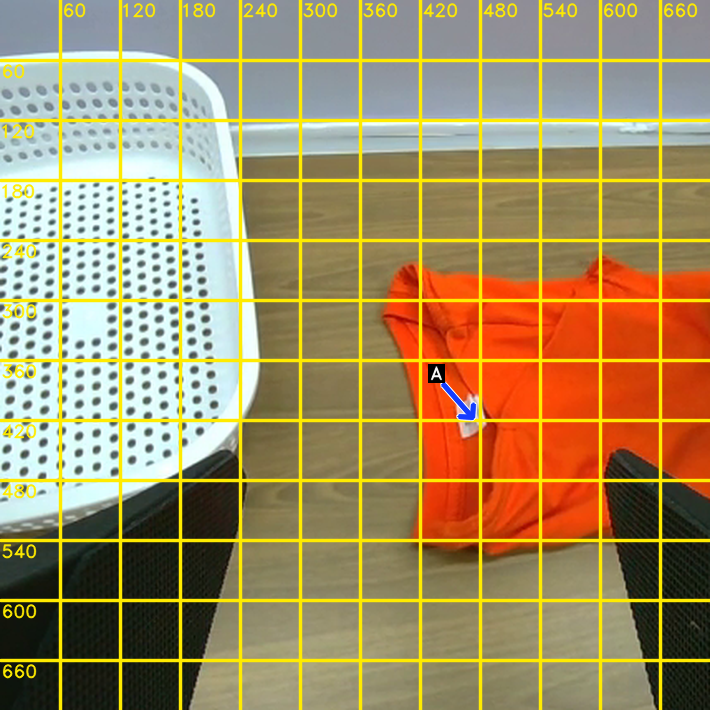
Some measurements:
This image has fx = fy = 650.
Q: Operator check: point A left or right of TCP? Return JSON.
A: {"estimate": "right"}
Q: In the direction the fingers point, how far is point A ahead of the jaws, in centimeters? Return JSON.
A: {"estimate_cm": 18.0}
